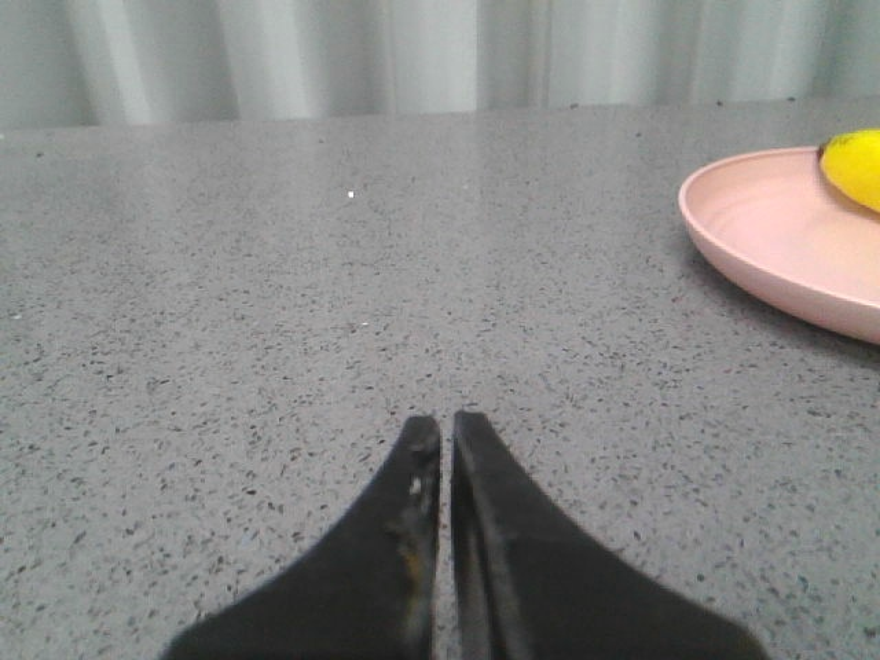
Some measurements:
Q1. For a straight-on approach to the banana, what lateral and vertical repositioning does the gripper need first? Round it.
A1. right 21 cm, up 2 cm

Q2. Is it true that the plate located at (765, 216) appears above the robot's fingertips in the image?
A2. yes

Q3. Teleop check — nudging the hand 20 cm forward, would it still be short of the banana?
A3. yes

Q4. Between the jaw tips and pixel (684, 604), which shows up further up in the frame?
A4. the jaw tips

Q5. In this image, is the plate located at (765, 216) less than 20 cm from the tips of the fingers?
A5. no

